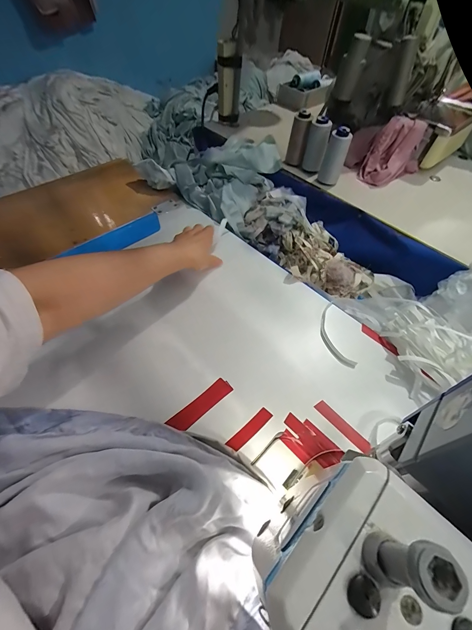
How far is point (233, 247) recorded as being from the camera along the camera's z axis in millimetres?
542

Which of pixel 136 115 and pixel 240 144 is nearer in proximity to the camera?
pixel 240 144

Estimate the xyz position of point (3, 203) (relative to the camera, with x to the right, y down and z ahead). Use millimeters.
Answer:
(-565, -270, 649)

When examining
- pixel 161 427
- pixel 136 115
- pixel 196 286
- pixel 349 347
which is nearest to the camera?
pixel 161 427

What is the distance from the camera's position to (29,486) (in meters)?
0.277

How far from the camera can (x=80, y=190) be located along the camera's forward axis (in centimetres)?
65.2

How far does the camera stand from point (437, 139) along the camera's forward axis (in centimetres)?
61.5

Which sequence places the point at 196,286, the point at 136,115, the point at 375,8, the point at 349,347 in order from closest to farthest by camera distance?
the point at 349,347 < the point at 196,286 < the point at 375,8 < the point at 136,115

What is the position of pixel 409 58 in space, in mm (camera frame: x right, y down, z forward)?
(368, -544, 568)

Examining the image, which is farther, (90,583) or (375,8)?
(375,8)

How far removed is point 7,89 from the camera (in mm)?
1386

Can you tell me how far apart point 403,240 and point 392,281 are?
0.084 metres

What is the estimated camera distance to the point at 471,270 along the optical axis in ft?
1.480

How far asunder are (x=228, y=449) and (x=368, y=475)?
22.7cm

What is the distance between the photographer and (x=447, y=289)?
457 millimetres

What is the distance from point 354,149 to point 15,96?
6.019 ft

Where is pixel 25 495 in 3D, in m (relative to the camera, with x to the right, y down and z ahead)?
(-0.214, 0.183, 0.272)

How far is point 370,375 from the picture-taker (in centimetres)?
41.1

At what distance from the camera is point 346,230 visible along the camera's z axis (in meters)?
0.621

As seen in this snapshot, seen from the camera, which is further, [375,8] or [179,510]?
[375,8]

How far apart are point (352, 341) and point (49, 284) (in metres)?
0.429

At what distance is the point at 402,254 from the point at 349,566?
57.7cm

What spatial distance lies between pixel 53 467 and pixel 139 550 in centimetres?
12.7
